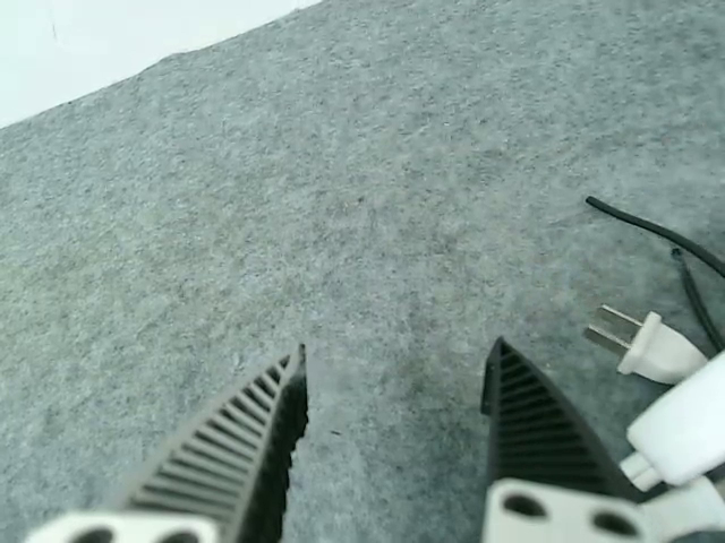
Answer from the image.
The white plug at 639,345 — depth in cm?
15.7 cm

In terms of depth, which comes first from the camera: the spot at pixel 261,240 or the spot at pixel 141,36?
the spot at pixel 261,240

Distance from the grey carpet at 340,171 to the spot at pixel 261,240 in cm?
5.0 cm

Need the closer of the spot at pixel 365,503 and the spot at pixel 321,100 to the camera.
the spot at pixel 365,503

